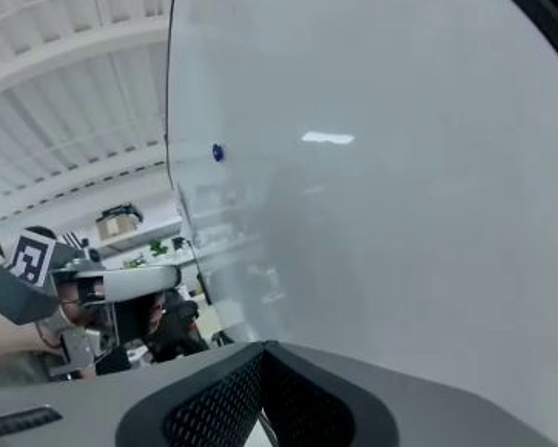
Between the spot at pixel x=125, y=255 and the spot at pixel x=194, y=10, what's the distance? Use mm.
3051
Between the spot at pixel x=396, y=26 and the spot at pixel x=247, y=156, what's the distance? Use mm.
267
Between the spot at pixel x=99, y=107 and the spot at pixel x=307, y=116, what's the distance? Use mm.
2937
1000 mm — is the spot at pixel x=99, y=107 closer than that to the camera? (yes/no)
no
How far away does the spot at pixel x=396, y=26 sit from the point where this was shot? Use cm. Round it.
12
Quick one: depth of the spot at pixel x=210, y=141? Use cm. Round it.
48
